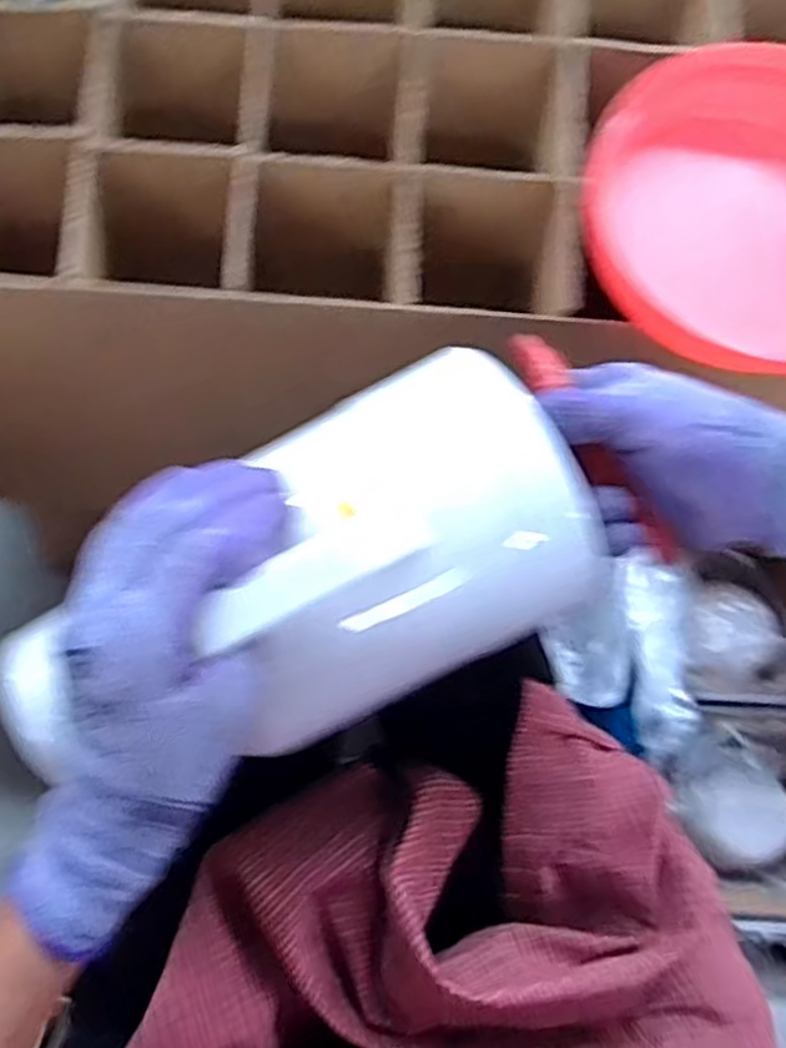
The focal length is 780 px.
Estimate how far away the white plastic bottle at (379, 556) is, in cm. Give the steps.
Edges: (8, 732), (571, 452)
Physical span ≈ 25.9 cm
Span in pixels = √((571 − 8)² + (732 − 452)²) = 629 px
Distance from the camera = focal length × physical span / span in pixels = 780 × 25.9 / 629 = 32.1 cm
